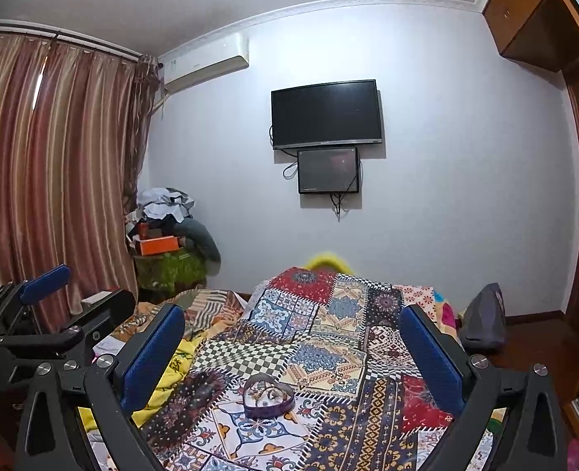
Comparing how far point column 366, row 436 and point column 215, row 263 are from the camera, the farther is point column 215, row 263.
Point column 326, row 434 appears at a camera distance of 33 centimetres.
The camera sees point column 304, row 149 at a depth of 157 centimetres.
